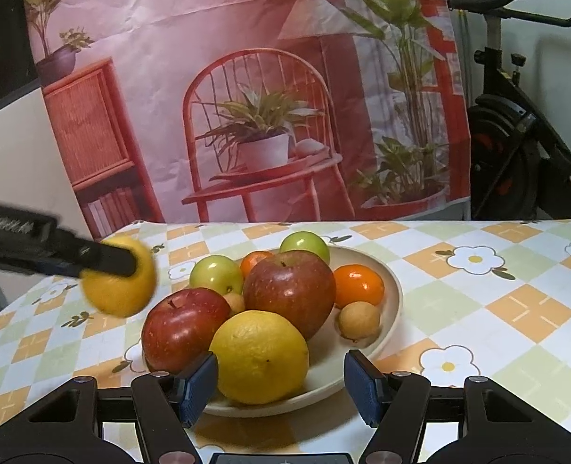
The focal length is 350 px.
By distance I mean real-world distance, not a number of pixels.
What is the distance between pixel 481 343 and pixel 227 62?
2.832 feet

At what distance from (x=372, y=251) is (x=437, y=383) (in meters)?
0.188

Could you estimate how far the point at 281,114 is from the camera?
3.014 ft

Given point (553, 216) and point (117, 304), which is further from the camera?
point (553, 216)

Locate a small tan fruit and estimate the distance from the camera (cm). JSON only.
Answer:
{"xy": [360, 321], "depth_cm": 22.1}

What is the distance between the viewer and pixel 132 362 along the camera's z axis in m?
0.264

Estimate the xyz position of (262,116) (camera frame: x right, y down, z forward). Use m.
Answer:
(-0.060, -0.311, 0.907)

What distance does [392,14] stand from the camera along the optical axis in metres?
0.896

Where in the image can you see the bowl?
(385, 323)

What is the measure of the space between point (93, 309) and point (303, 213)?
2.376 ft

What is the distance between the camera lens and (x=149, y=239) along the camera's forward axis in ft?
1.857

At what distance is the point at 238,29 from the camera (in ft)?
2.657

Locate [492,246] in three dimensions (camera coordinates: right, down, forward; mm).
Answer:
(208, 9, 310)

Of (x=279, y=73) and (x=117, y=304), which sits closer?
(x=117, y=304)

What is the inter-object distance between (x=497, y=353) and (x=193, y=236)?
0.441 m

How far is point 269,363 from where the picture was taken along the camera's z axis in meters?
0.163

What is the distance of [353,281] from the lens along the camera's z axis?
247 millimetres

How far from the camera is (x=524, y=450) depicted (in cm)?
4.7
